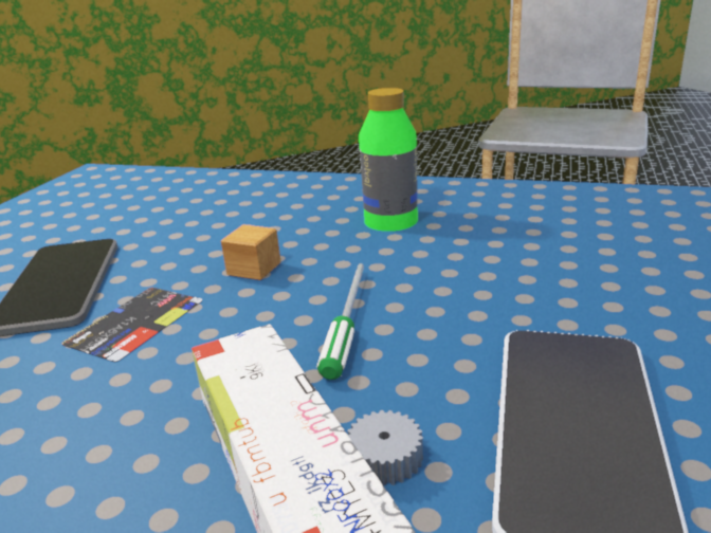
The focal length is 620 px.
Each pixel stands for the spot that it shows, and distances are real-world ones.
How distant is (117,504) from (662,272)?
394 mm

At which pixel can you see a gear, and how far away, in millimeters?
[388, 445], 297 millimeters

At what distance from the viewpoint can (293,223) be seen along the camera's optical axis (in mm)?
589

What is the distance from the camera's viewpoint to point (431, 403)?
345 mm

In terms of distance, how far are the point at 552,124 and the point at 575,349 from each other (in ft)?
5.296

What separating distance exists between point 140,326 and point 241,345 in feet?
0.439

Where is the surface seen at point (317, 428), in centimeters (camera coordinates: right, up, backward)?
(-1.7, -7.2, -27.5)

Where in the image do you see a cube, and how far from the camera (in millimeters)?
(251, 252), 479 millimeters

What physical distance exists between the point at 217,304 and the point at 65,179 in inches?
16.43

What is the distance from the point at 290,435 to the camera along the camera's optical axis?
0.893 ft

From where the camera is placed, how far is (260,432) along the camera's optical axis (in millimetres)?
275

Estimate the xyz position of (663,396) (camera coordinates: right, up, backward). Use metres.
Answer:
(0.168, -0.071, -0.337)

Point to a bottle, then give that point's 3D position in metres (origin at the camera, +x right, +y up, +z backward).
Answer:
[388, 163], at (0.028, 0.088, -0.529)

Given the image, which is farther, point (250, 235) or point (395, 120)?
point (395, 120)

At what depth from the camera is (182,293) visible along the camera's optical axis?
479 mm

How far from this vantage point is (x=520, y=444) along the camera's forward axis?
301mm

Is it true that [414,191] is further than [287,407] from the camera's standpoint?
Yes

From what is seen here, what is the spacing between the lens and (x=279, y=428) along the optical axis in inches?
10.88

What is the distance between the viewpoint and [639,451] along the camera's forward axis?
292 mm

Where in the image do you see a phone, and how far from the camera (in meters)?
[53, 289], 0.481 meters

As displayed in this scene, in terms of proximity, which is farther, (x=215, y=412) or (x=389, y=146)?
(x=389, y=146)
